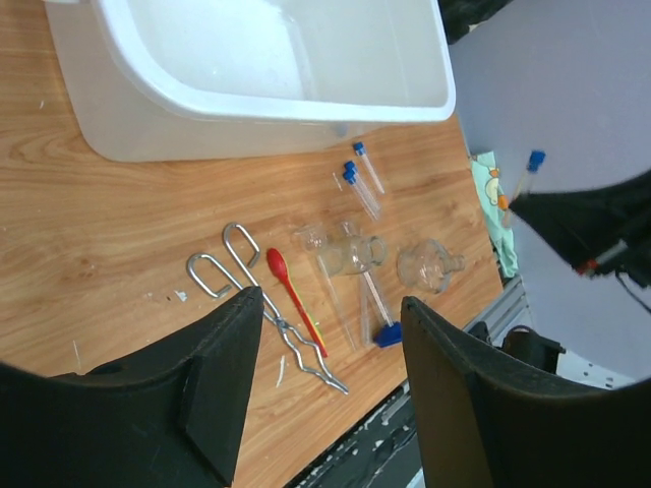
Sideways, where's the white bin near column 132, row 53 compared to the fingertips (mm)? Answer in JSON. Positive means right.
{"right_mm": -98}
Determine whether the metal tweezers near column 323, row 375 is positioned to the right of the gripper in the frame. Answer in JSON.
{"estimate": false}
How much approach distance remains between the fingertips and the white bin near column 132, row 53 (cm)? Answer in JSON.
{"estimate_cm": 10.9}
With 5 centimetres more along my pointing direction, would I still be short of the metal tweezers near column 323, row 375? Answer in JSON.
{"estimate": true}
